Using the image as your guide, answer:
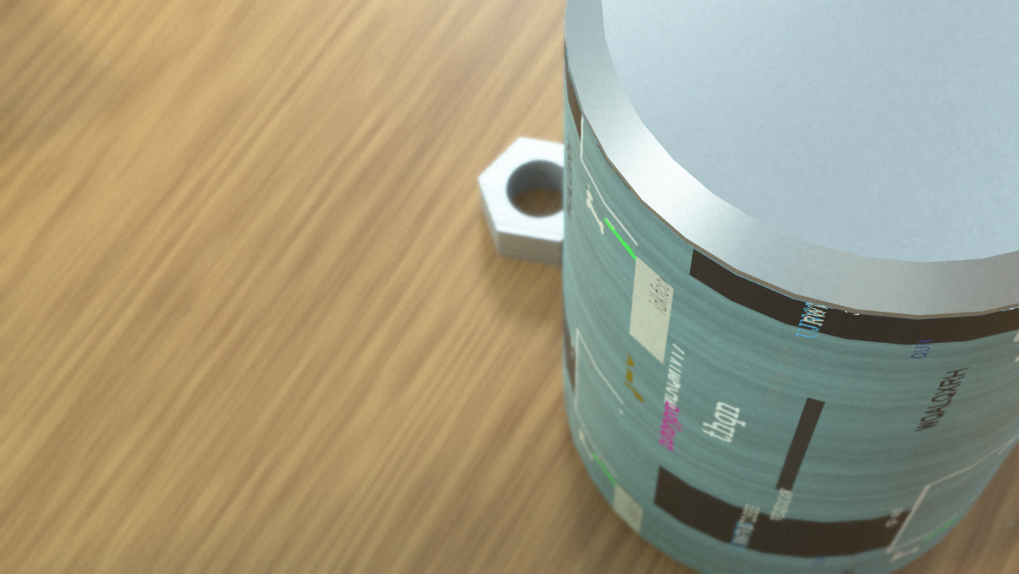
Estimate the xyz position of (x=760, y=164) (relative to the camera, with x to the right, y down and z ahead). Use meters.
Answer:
(0.026, -0.013, 0.167)

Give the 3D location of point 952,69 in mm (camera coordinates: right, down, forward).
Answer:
(48, -23, 172)

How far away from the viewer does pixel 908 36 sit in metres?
0.174

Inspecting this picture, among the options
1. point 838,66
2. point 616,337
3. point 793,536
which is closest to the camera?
point 838,66

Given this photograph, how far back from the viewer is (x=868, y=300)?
0.164 m

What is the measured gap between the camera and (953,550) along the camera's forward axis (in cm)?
26.1

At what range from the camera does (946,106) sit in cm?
17.0

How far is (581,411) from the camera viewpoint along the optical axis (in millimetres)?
248

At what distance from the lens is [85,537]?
0.874 ft

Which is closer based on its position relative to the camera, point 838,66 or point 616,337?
point 838,66

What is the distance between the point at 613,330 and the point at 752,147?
4.4 cm

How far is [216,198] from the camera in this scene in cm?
29.5

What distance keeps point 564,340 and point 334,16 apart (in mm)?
97

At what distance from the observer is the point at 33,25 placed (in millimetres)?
314

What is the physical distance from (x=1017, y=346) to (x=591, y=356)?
0.216ft

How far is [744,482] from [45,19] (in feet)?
0.582

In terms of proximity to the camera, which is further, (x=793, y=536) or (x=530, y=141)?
(x=530, y=141)

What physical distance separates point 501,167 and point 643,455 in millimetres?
75

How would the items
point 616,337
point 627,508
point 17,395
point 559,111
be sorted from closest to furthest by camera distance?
point 616,337, point 627,508, point 17,395, point 559,111

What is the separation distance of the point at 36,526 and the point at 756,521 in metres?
0.122

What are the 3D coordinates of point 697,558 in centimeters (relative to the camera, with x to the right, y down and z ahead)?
(3.0, 4.3, 25.1)

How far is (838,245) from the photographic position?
0.535 ft

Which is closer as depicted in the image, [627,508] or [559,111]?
[627,508]
